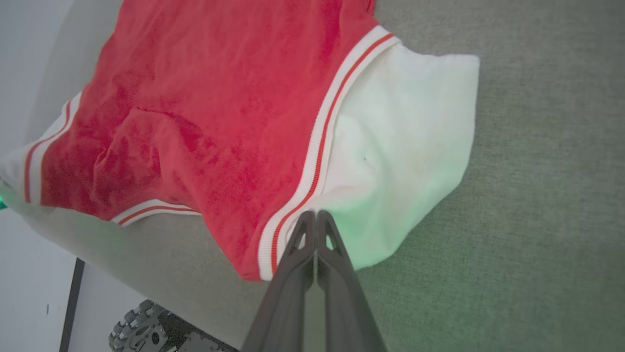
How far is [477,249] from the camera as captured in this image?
0.408 ft

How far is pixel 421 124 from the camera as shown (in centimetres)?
12.1

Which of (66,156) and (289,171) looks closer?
(289,171)

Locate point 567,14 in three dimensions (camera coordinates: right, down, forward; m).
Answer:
(0.135, -0.084, 0.116)

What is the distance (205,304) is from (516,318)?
20.2 centimetres

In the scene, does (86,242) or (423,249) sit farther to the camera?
(86,242)

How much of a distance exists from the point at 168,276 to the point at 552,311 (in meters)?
0.260

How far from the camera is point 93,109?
0.803 ft

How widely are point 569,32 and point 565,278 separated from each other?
0.124 metres

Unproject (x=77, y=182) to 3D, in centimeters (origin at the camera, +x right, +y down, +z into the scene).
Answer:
(-22.3, 0.6, 22.2)

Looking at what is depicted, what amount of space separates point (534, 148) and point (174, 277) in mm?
266

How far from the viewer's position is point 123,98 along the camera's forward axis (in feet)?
0.803

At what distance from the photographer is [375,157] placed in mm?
122

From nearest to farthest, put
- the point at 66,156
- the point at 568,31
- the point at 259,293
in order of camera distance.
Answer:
the point at 568,31, the point at 259,293, the point at 66,156

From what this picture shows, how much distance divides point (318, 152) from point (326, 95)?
36 millimetres

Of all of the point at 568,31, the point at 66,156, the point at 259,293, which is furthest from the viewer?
the point at 66,156

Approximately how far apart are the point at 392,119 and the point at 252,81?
11.7 centimetres

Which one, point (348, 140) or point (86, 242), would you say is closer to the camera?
point (348, 140)

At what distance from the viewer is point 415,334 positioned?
5.14 inches

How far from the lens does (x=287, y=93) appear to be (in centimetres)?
17.4

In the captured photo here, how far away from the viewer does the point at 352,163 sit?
0.123 meters

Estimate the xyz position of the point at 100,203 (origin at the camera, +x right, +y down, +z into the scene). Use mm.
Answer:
(-192, 25, 215)

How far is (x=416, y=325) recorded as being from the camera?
131mm
